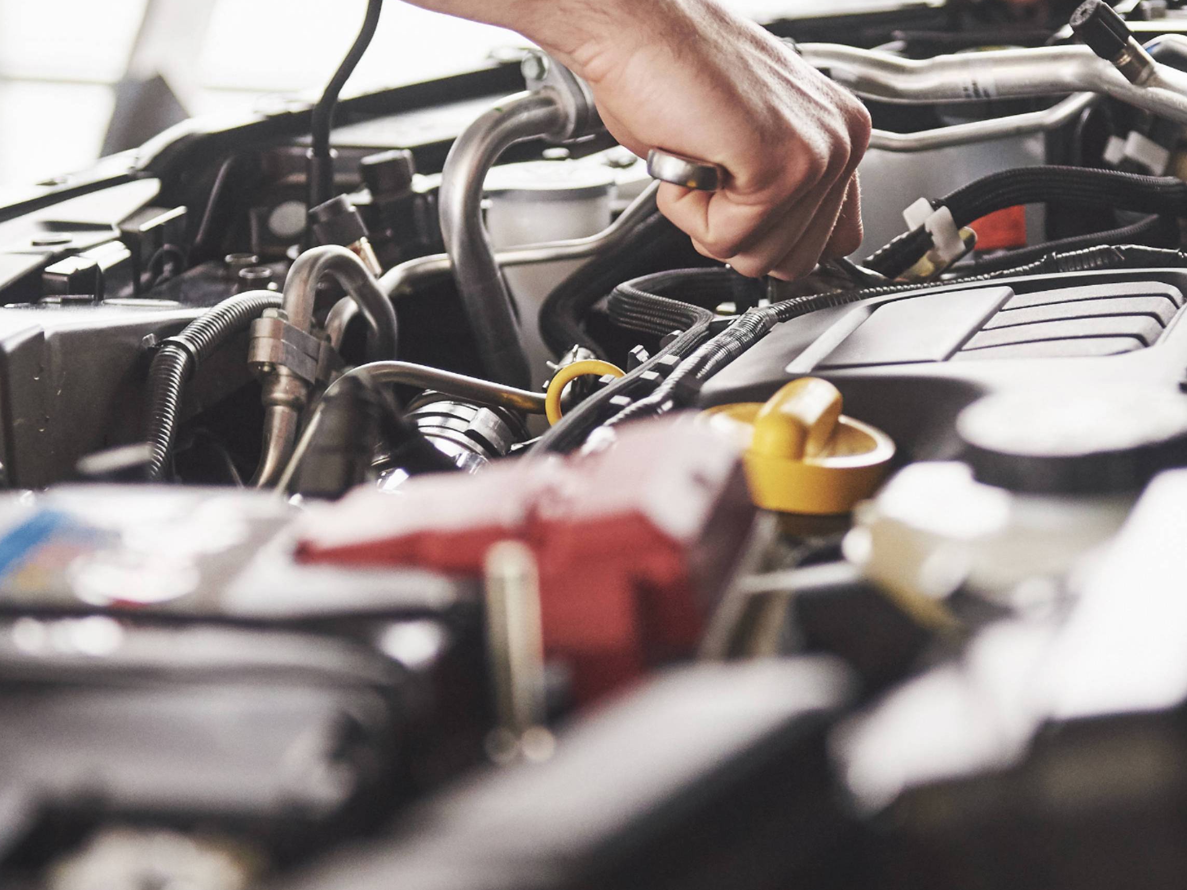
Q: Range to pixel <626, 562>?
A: 27.1 in.
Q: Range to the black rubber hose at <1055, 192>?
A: 46.7 in.
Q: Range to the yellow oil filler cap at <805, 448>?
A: 31.7 in.
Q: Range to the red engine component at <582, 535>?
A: 27.1 in.
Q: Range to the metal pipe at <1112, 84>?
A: 45.4 in.
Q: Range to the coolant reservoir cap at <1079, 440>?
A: 30.1 in.
